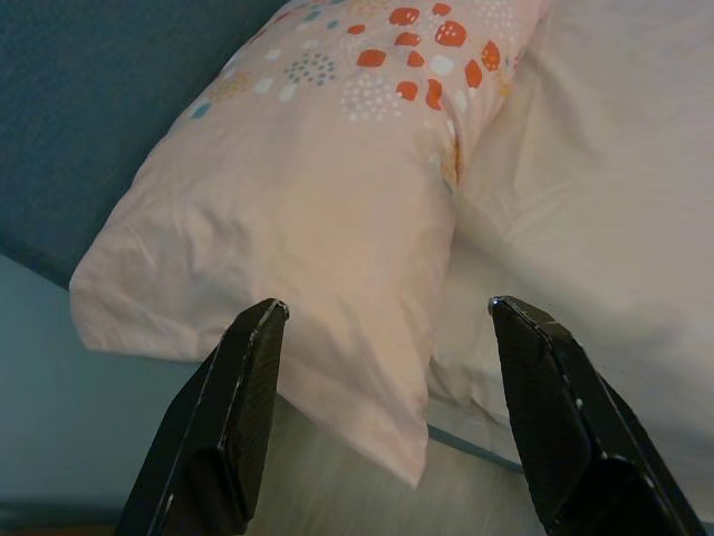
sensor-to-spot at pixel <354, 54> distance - 487 millimeters
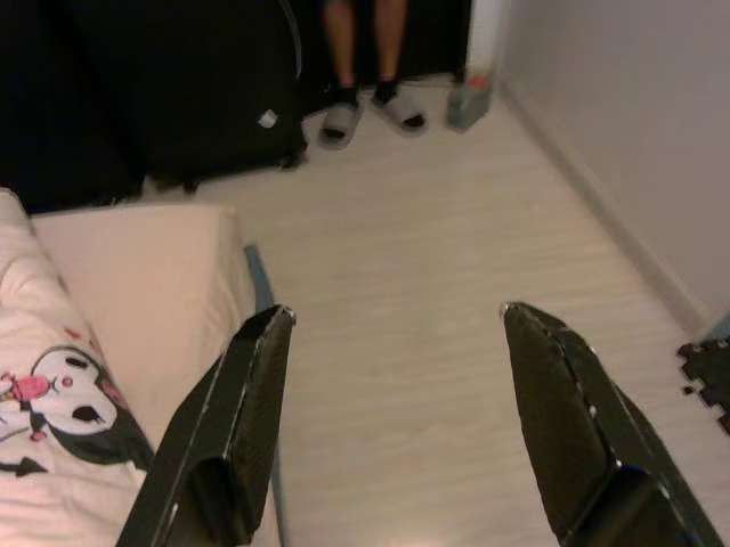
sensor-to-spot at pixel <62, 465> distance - 361 millimeters
